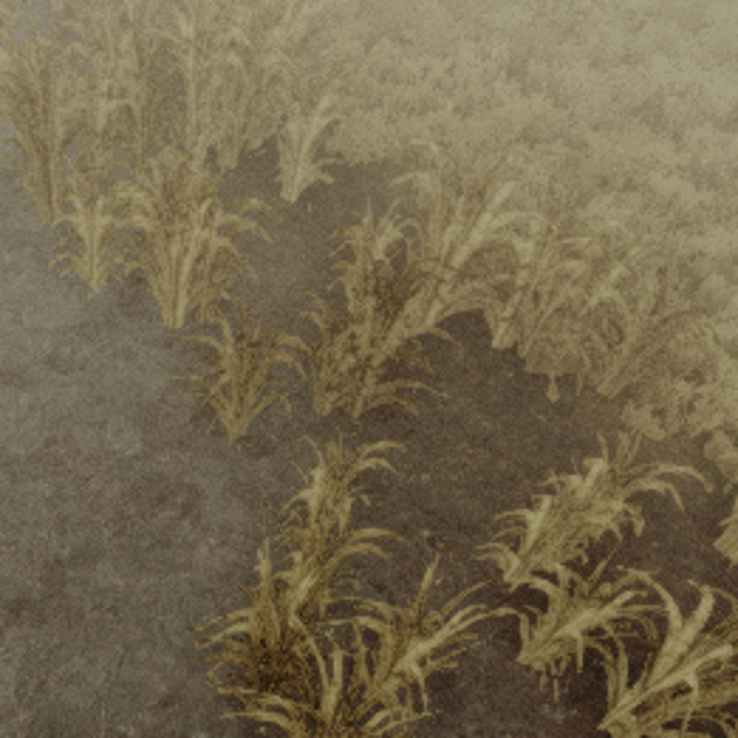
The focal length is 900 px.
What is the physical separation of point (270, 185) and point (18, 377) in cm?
317

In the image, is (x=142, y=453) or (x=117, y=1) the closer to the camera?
(x=142, y=453)

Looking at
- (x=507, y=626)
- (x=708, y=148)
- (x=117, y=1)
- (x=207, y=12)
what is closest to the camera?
(x=507, y=626)

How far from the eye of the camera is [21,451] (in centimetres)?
638

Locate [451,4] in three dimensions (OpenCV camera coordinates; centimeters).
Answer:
(87, -427, 1072)

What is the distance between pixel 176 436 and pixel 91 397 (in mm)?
748

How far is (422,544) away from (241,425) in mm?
1528

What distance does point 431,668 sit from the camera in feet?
18.4

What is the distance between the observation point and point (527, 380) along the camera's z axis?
7.78 metres

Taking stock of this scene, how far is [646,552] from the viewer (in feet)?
23.1

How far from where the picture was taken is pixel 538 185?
9.24 meters

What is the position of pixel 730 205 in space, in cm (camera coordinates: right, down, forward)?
(324, -157, 927)

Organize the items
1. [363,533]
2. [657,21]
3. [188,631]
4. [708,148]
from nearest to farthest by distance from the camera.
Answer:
[363,533] < [188,631] < [708,148] < [657,21]

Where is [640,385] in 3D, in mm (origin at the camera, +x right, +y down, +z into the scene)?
(2052, 104, 7849)

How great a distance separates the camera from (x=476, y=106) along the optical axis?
30.5ft

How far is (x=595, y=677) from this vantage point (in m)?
6.40

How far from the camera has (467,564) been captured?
6665mm

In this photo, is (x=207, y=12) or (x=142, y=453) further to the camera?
(x=207, y=12)

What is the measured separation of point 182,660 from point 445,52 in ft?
23.1

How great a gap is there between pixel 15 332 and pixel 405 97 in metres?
4.77

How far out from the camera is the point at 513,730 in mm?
6055

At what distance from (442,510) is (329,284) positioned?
225 centimetres

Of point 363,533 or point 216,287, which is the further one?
point 216,287
